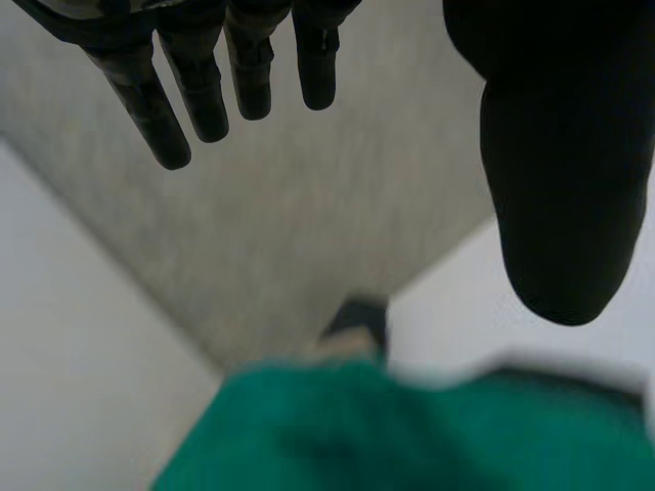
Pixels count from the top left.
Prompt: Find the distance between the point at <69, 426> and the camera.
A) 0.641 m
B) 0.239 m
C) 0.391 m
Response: C

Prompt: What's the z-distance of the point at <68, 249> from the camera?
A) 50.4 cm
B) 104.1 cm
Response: A

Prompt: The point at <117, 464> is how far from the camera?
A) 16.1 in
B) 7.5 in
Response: A

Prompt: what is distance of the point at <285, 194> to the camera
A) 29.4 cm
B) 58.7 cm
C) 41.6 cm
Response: B

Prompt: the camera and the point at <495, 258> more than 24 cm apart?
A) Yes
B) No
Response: A

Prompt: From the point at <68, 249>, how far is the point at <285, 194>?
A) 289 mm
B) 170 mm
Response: A

